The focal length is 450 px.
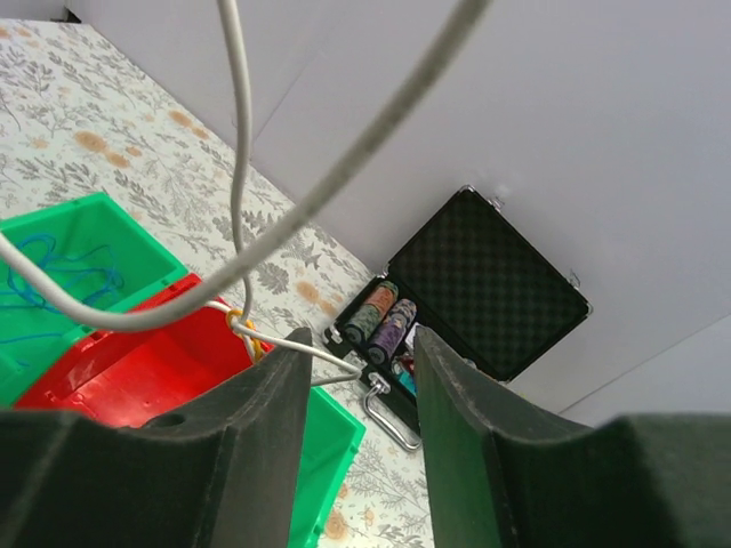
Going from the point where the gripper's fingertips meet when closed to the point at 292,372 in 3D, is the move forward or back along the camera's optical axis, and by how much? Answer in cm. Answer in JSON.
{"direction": "back", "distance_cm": 4.3}

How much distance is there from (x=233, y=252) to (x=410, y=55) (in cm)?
40.4

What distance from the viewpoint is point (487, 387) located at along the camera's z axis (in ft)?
0.30

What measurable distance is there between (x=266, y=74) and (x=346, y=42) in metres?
0.15

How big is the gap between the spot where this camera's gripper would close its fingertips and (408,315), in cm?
59.5

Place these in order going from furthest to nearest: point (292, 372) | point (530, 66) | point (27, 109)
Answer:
point (530, 66) → point (27, 109) → point (292, 372)

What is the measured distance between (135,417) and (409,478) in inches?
13.19

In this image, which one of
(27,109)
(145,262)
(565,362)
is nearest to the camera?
(145,262)

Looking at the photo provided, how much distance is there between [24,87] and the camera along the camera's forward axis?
58.4cm

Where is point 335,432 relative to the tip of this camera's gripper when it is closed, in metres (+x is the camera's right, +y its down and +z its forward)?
(-0.030, 0.139, 0.313)

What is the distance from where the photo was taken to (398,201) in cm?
79.2

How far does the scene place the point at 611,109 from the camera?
0.65 meters

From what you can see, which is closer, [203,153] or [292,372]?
[292,372]

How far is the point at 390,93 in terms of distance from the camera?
2.360 ft

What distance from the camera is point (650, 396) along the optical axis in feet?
2.43

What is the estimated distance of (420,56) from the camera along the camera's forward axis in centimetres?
68.2

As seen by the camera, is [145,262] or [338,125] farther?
[338,125]

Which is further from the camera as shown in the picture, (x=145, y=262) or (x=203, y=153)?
(x=203, y=153)

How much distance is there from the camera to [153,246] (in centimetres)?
44.4

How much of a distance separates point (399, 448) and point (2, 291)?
467 mm

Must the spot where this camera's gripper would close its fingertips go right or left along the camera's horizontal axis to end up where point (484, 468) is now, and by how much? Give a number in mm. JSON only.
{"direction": "right", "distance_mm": 17}

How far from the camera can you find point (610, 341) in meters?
0.81

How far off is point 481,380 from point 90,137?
2.225 ft

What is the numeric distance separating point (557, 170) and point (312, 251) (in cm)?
41.7

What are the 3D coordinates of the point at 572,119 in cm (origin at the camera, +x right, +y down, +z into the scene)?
(31.2, -24.1, 67.1)

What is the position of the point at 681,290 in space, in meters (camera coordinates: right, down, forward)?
(0.521, 0.019, 0.733)

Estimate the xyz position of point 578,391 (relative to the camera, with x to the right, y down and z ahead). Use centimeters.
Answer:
(41.2, 21.7, 86.5)
